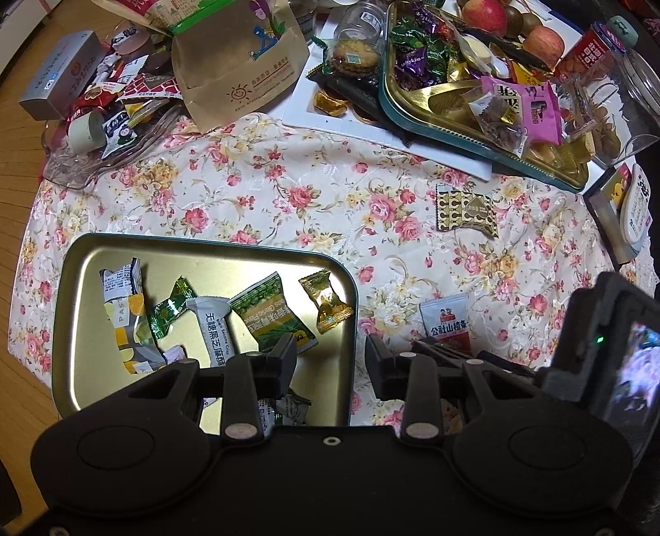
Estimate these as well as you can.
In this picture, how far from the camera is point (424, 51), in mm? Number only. 227
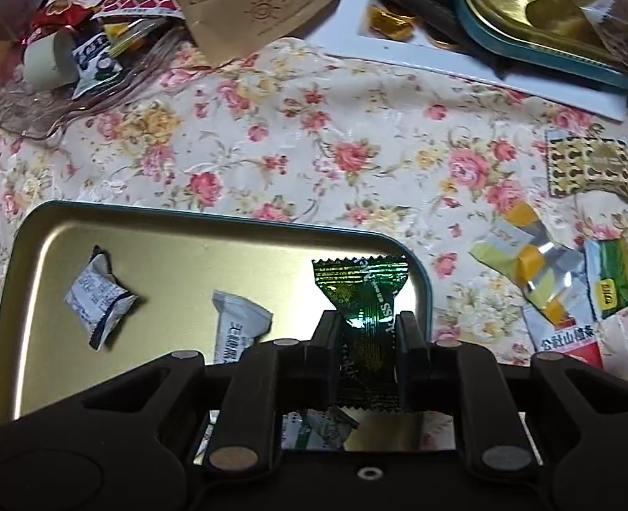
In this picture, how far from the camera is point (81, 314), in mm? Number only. 295
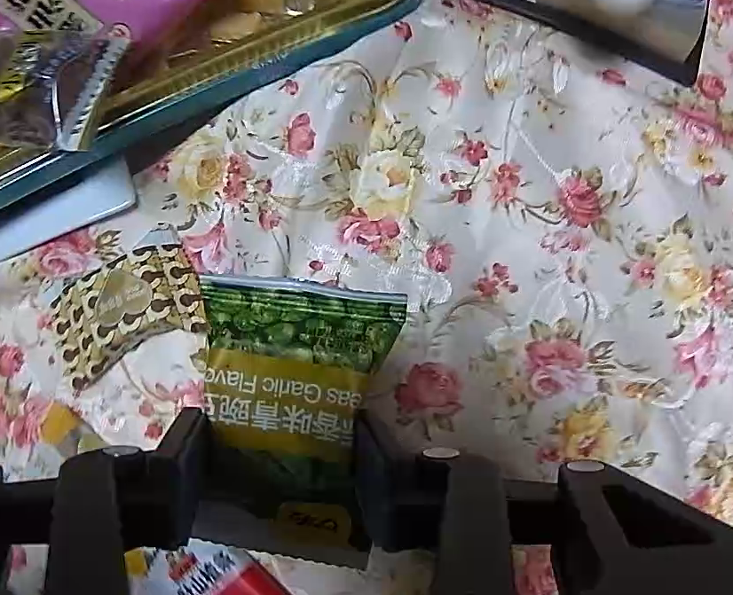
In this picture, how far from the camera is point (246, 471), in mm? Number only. 141
